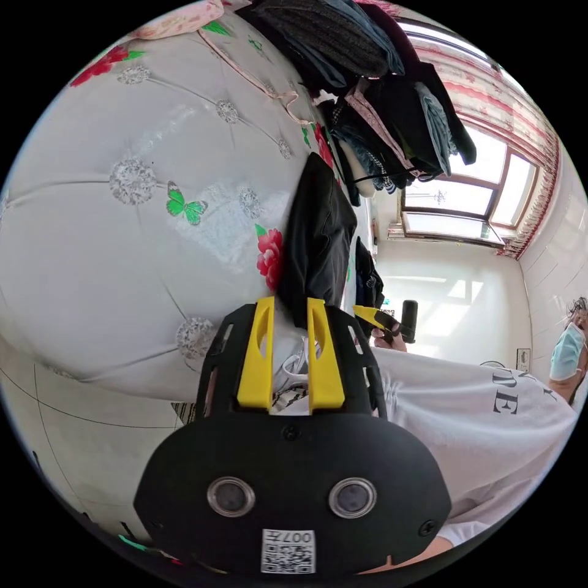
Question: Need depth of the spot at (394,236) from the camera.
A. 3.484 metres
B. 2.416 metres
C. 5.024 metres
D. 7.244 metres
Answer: B. 2.416 metres

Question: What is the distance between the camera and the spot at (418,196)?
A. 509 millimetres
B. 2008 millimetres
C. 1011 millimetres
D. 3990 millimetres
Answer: B. 2008 millimetres

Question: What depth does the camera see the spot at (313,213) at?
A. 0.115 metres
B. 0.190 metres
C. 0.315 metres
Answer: C. 0.315 metres

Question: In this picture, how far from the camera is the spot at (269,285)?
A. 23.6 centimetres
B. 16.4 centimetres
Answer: A. 23.6 centimetres

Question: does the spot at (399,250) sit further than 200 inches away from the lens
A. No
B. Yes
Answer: A. No

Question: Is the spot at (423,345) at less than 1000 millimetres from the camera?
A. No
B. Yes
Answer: A. No

